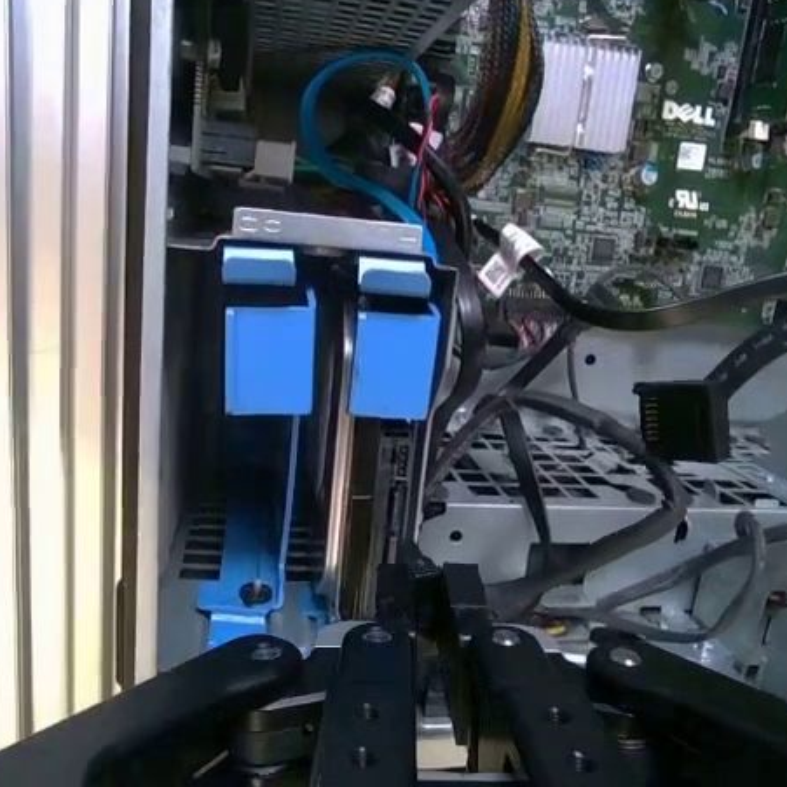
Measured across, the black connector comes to 1.5 cm.
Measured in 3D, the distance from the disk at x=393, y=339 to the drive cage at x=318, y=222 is 3.3 cm.
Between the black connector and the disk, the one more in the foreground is the black connector.
